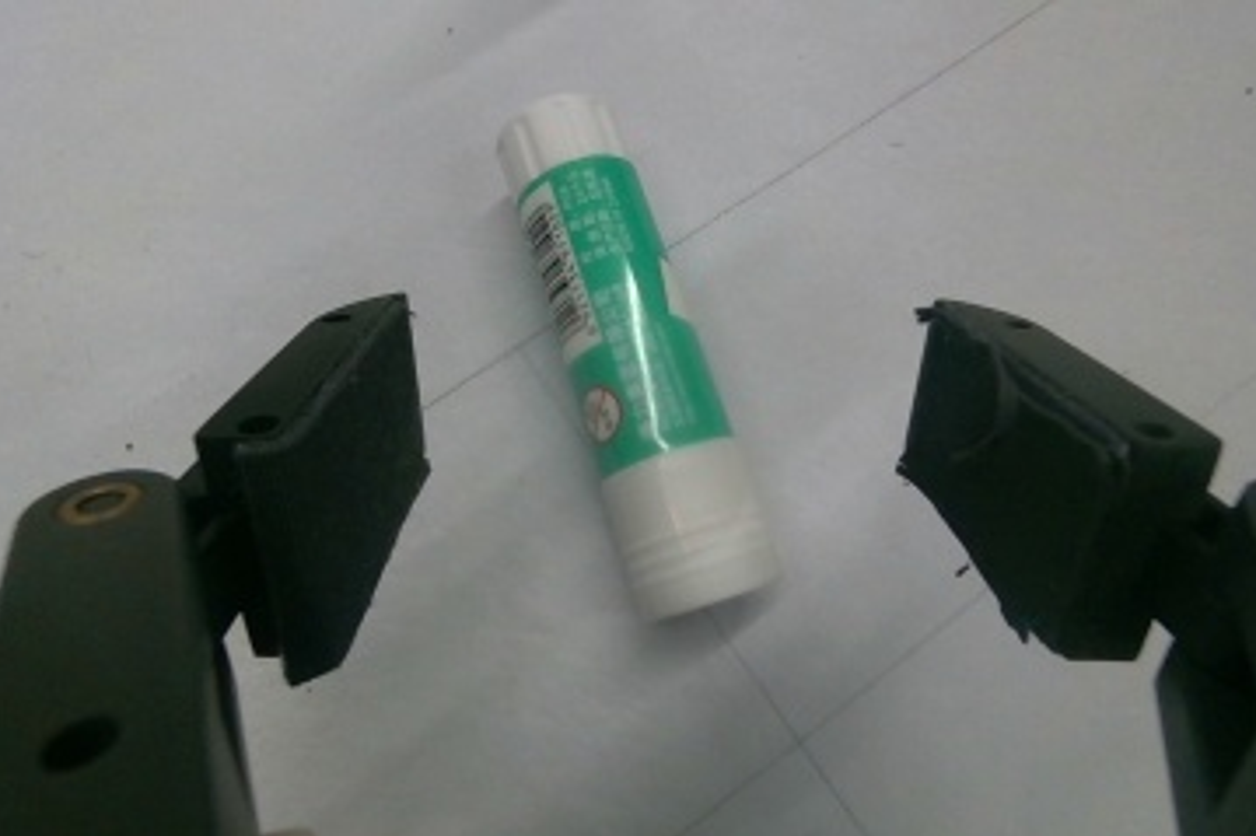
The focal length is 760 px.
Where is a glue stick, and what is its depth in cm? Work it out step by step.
Position in the image: (631, 351)
Edges: (560, 96), (711, 603)
Span in the image = sqrt((711 - 560)^2 + (603 - 96)^2) = 529 px
True span: about 9.6 cm
Depth = focal length * true span / span in the image = 760 * 9.6 / 529 = 13.8 cm
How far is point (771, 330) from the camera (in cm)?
15.6
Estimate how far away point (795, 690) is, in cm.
14.0
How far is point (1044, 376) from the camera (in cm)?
8.4
